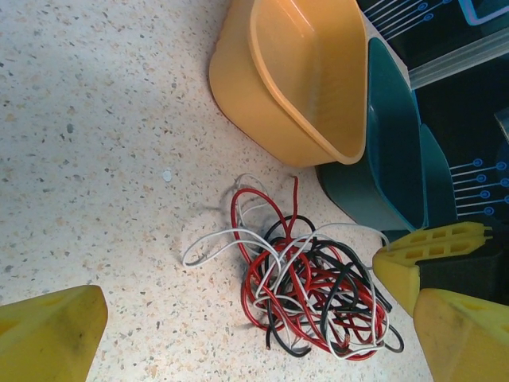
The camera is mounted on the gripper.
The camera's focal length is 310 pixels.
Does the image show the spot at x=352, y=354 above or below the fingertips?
below
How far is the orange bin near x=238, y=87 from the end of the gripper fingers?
around 172 millimeters
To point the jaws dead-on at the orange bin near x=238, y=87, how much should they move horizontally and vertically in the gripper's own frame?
16 millimeters to the left; 37 millimeters up
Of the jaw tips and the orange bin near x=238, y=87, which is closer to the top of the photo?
the orange bin near x=238, y=87
